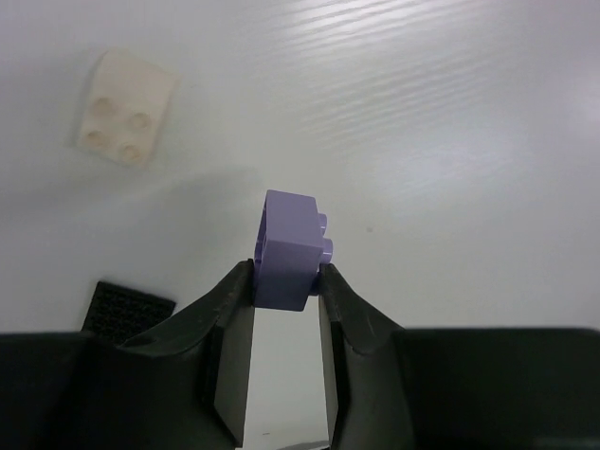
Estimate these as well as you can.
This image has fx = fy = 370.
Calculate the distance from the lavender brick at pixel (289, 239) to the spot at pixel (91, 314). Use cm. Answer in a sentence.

A straight line from the lavender brick at pixel (289, 239) to the spot at pixel (91, 314) would be 17.5 cm long.

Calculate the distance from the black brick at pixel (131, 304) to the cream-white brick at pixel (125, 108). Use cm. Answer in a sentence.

A straight line from the black brick at pixel (131, 304) to the cream-white brick at pixel (125, 108) would be 11.8 cm long.

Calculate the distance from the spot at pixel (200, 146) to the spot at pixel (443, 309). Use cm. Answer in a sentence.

A straight line from the spot at pixel (200, 146) to the spot at pixel (443, 309) would be 21.0 cm long.

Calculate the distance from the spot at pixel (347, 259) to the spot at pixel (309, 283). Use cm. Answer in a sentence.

A straight line from the spot at pixel (347, 259) to the spot at pixel (309, 283) would be 12.0 cm long.

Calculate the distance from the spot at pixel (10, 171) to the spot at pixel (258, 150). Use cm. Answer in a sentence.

A straight line from the spot at pixel (10, 171) to the spot at pixel (258, 150) would be 12.8 cm long.

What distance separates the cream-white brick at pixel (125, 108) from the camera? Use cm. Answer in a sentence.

The camera is separated from the cream-white brick at pixel (125, 108) by 18.7 cm.

